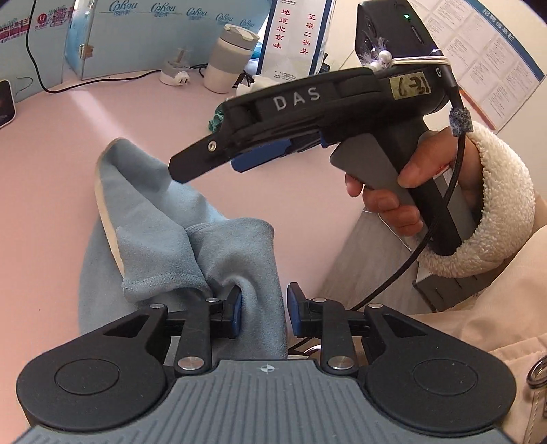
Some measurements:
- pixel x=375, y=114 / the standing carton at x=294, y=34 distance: 55 centimetres.
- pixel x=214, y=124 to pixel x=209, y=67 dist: 18 centimetres.
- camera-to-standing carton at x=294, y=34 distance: 49 centimetres.
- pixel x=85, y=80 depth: 33 centimetres.
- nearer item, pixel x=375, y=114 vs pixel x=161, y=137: Pixel x=375, y=114.
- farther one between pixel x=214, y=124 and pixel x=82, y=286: Pixel x=214, y=124.
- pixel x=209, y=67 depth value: 45 centimetres.
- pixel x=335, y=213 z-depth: 44 centimetres.
